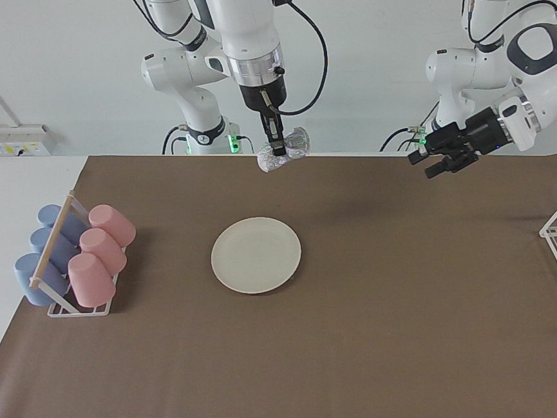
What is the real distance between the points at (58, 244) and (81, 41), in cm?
110.1
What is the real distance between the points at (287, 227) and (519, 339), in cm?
62.5
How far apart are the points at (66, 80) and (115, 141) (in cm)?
34.1
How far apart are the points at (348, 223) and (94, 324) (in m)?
0.666
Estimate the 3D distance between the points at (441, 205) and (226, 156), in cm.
74.1
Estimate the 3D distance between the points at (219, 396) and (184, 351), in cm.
13.3
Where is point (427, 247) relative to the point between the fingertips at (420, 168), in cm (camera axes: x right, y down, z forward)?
8.4, 16.6, 27.7
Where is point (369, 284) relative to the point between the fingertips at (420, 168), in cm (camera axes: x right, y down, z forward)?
-7.7, 25.5, 21.5
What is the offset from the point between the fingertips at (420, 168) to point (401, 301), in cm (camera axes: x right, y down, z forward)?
-0.3, 29.4, 18.5
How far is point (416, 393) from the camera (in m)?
0.839
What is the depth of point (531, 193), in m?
1.168
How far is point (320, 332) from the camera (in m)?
0.914
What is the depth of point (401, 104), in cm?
186.1
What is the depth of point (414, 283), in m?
0.990
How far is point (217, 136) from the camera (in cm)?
130.3
